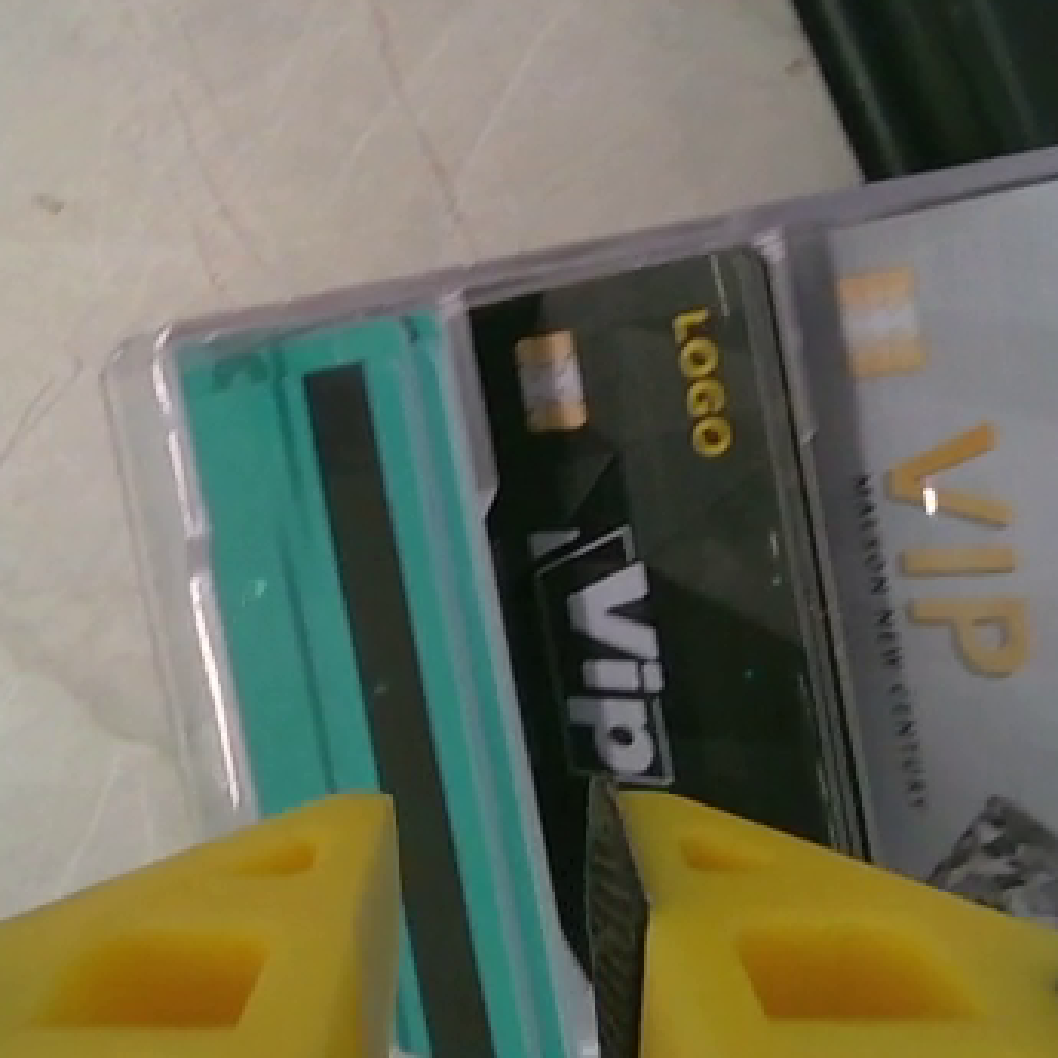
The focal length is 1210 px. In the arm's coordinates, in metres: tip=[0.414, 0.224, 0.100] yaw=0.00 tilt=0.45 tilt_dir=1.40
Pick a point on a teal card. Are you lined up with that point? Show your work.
Teal card: at (320, 679)
Where the gripper would land: (470, 727)
Gap right in the image ≈ -0.016 m
Gap up in the image ≈ 0.003 m
Image right, in the arm's axes = (cos(yaw), sin(yaw)) = (cos(0.00), sin(0.00)) = (1.000, 0.000)
Image up, in the arm's axes = (-sin(yaw), cos(yaw)) = (0.000, 1.000)
Move = gap right × image right + gap up × image up = -0.016 × (1.000, 0.000) + 0.003 × (0.000, 1.000) = (-0.016, 0.003) m
Goal = tip + move = (0.414, 0.224) + (-0.016, 0.003) = (0.398, 0.227) m
Length of the move = √((-0.016)² + 0.003²) = 0.016 m
Lined up (within 0.02 m)? 0.016 < 0.02, so yes
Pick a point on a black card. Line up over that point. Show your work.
Black card: at (667, 556)
Where the gripper would land: (470, 727)
Gap right in the image ≈ 0.022 m
Gap up in the image ≈ 0.018 m
Image right, in the arm's axes = (cos(yaw), sin(yaw)) = (cos(0.00), sin(0.00)) = (1.000, 0.000)
Image up, in the arm's axes = (-sin(yaw), cos(yaw)) = (0.000, 1.000)
Move = gap right × image right + gap up × image up = 0.022 × (1.000, 0.000) + 0.018 × (0.000, 1.000) = (0.022, 0.018) m
Goal = tip + move = (0.414, 0.224) + (0.022, 0.018) = (0.436, 0.242) m
Length of the move = √(0.022² + 0.018²) = 0.028 m
Lined up before the move (within 0.02 m)? 0.028 ≥ 0.02, so no
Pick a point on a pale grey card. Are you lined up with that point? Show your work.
Pale grey card: at (1019, 587)
Where the gripper would land: (470, 727)
Gap right in the image ≈ 0.057 m
Gap up in the image ≈ 0.016 m
Image right, in the arm's axes = (cos(yaw), sin(yaw)) = (cos(0.00), sin(0.00)) = (1.000, 0.000)
Image up, in the arm's axes = (-sin(yaw), cos(yaw)) = (0.000, 1.000)
Move = gap right × image right + gap up × image up = 0.057 × (1.000, 0.000) + 0.016 × (0.000, 1.000) = (0.057, 0.016) m
Goal = tip + move = (0.414, 0.224) + (0.057, 0.016) = (0.471, 0.240) m
Length of the move = √(0.057² + 0.016²) = 0.059 m
Lined up (within 0.02 m)? 0.059 ≥ 0.02, so no
